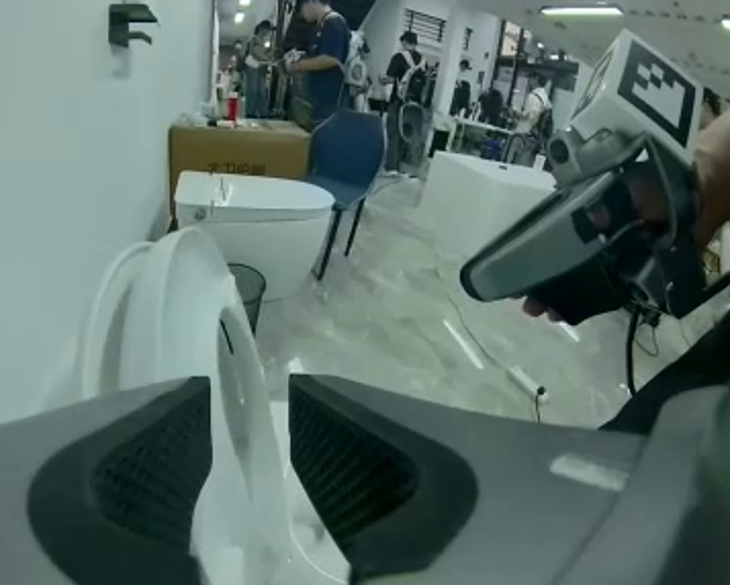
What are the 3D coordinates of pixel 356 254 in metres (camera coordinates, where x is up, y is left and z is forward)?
(0.227, 0.044, 1.913)

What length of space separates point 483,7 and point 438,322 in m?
4.922

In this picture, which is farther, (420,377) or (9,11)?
(420,377)

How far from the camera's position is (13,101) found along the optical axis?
6.87 inches

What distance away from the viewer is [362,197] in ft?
5.104

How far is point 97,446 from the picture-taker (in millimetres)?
54

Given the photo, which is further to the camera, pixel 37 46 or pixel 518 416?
pixel 518 416

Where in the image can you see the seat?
(203, 316)

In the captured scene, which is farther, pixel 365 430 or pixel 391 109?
pixel 391 109

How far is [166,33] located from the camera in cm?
87.6

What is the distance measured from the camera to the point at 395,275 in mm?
1840

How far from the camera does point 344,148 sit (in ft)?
5.217

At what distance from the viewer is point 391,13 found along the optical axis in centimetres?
342.2

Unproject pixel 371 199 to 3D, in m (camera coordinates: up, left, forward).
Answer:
(0.827, -0.080, 2.777)

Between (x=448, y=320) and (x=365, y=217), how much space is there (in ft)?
3.654

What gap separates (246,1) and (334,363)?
16.176ft

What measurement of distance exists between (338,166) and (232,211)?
84.4cm

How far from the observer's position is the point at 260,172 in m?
1.554
